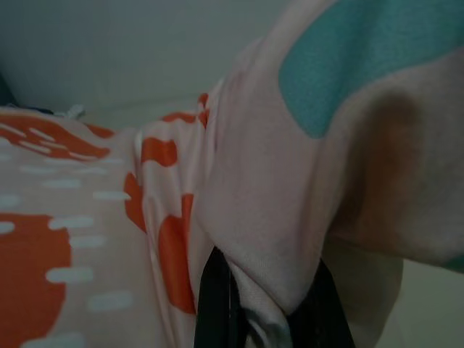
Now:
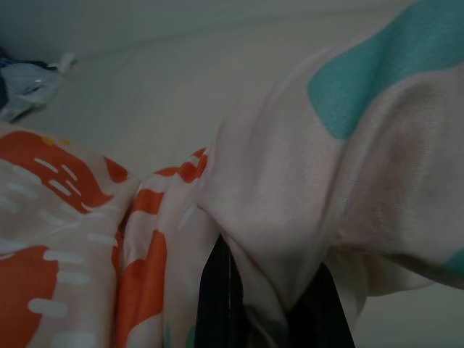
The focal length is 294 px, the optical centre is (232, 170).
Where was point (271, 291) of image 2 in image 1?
moved
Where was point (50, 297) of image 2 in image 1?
moved
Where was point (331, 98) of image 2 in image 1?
moved
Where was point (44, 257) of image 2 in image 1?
moved
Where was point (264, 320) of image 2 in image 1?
moved
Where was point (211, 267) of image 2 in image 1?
on the gripper
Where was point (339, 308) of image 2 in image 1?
on the gripper
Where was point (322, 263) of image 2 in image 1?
on the gripper
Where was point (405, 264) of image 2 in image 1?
on the gripper
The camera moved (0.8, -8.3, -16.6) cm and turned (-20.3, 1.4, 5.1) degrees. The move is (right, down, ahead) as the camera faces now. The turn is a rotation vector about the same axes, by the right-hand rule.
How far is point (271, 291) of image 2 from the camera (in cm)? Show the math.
Match in image 1: it moved, so can't triangulate
Estimated depth ≈ 6.5 cm
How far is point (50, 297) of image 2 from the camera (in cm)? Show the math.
Match in image 1: it moved, so can't triangulate
Estimated depth ≈ 10.2 cm
